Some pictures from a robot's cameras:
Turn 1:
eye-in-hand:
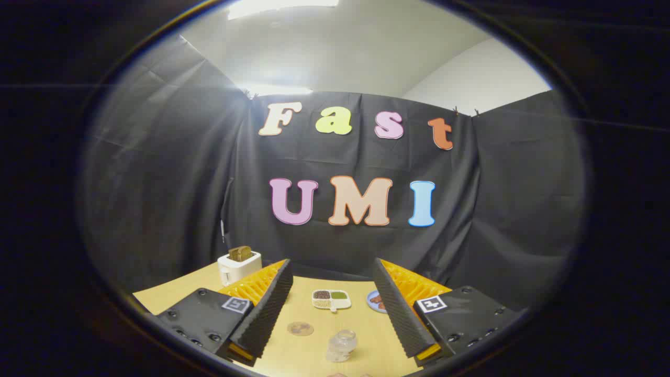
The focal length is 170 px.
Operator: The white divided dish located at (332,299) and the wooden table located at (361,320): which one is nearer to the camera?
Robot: the wooden table
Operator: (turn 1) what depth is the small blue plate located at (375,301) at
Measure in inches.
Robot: 22.2 inches
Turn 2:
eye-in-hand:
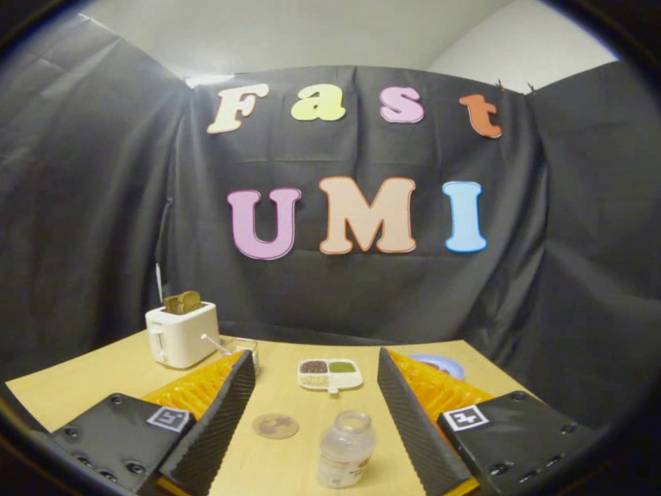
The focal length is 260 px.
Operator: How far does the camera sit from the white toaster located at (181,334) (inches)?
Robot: 20.9 inches
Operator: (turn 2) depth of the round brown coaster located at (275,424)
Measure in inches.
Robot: 14.1 inches
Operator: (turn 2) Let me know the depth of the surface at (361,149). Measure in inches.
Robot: 37.7 inches
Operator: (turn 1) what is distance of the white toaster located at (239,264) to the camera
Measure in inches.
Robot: 21.4 inches
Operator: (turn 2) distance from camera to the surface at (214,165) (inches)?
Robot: 40.7 inches
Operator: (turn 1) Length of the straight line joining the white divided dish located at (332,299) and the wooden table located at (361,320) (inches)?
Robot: 6.4 inches
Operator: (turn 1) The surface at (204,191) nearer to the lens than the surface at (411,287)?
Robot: no
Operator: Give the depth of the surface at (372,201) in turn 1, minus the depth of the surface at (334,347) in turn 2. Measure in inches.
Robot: 9.2 inches
